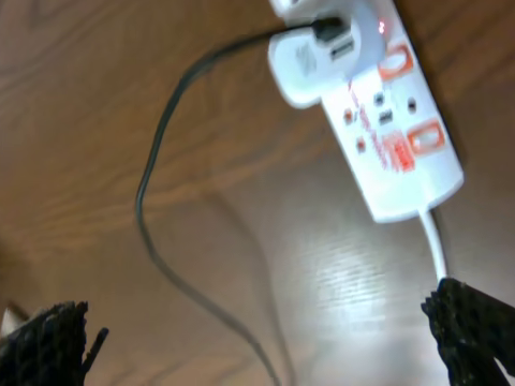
(1) Lining up with the white adapter @ [318, 59] — what's the left/right and up/down move for the gripper?
Solution: 4.3cm right, 5.7cm up
(2) Would the white adapter @ [318, 59] remain out ahead of the end effector after it moves 8cm forward?
Solution: Yes
